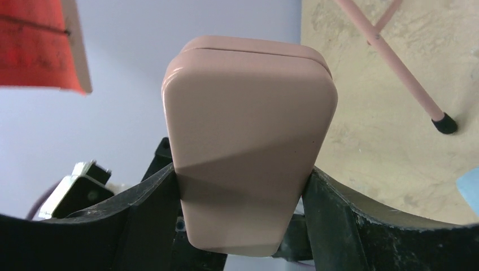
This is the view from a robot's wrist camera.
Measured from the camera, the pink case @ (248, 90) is 9 cm away.
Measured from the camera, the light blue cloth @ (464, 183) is 29 cm away.
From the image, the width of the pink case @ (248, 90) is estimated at 7 cm.
